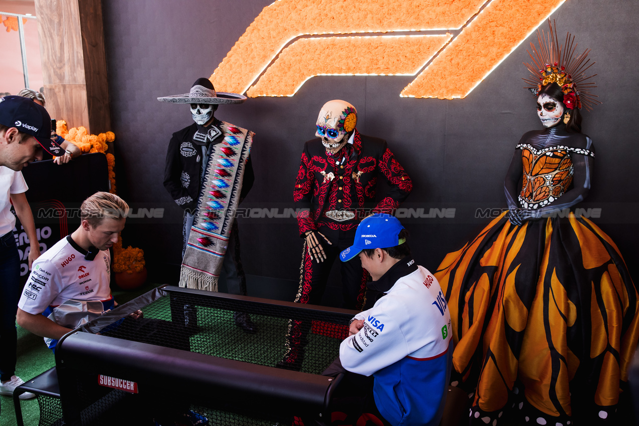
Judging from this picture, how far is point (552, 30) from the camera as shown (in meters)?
2.48

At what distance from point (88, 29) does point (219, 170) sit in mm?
1769

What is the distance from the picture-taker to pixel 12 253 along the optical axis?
2131mm

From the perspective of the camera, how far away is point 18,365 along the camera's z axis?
2.56 metres

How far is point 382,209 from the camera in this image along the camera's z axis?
2.53 m

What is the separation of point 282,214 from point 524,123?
176 cm

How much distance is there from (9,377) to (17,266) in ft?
1.92

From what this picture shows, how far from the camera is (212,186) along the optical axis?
2.95 metres

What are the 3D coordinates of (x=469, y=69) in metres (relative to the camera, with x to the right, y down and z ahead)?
(0.90, -0.86, 2.69)

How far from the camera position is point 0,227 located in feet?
6.72

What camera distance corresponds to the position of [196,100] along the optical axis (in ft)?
9.23

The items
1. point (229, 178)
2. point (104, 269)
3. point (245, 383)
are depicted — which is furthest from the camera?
point (229, 178)

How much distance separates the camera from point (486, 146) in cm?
273

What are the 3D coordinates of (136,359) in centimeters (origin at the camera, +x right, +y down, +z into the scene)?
(-53, 42, 130)

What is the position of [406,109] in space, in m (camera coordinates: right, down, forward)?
(0.56, -0.66, 2.88)

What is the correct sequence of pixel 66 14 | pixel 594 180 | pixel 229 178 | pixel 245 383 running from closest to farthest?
pixel 245 383 < pixel 594 180 < pixel 229 178 < pixel 66 14

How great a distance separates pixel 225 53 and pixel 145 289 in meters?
2.04

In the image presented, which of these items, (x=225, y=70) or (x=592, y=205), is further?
(x=225, y=70)

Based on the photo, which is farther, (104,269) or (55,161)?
(55,161)

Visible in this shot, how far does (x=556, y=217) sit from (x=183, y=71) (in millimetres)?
2768

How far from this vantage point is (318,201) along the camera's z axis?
2.60 meters

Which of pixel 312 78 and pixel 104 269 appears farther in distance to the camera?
pixel 312 78

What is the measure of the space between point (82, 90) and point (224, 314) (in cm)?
265
